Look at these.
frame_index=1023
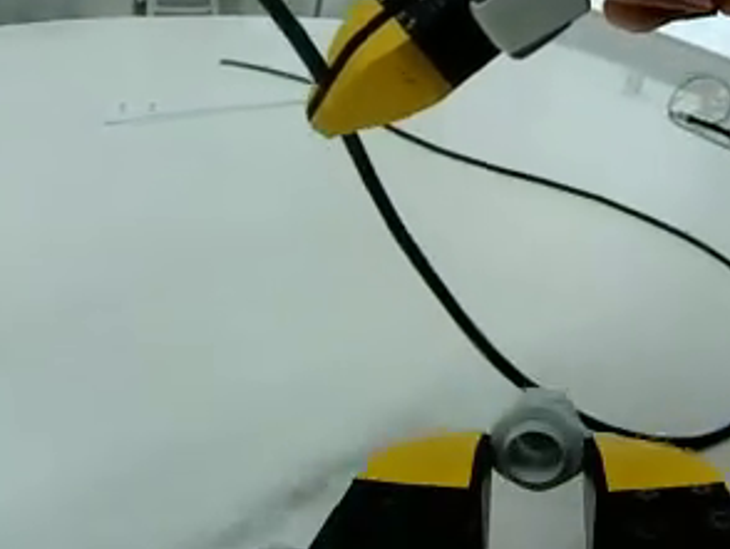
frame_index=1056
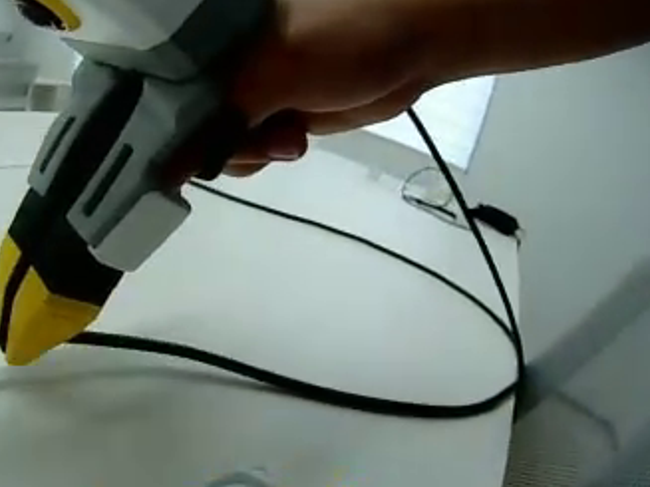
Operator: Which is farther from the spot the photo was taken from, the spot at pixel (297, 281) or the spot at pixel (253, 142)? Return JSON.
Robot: {"result": "spot at pixel (297, 281)"}
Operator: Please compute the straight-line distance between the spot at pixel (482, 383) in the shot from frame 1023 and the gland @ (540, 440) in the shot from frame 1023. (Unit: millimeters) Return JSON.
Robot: {"result_mm": 155}
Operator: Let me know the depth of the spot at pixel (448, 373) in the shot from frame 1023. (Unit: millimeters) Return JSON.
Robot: {"result_mm": 275}
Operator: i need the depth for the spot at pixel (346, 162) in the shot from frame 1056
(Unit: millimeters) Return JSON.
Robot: {"result_mm": 1866}
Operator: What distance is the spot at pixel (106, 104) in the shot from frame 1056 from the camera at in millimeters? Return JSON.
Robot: {"result_mm": 131}
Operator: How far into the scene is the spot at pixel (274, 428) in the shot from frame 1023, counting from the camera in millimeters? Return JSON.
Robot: {"result_mm": 230}
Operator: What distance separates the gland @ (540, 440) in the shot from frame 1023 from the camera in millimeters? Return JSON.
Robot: {"result_mm": 117}
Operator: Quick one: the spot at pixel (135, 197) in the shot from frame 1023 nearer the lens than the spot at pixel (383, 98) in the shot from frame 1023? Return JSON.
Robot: {"result": false}
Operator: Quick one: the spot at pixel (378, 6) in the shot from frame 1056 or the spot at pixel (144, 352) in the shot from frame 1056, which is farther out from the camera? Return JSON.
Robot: {"result": "spot at pixel (144, 352) in the shot from frame 1056"}
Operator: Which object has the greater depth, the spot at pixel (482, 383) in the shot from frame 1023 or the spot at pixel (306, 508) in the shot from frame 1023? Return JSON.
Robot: {"result": "spot at pixel (482, 383) in the shot from frame 1023"}
